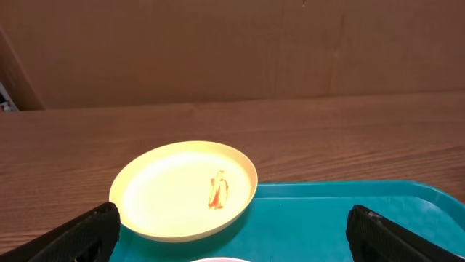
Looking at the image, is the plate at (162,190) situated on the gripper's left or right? Should be left.
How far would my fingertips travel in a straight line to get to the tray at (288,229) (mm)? It measures 210 millimetres.
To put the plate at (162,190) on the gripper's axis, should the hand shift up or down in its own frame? It's down in the gripper's frame.
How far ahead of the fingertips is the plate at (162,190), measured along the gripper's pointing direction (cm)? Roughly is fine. That'd be 18 centimetres.
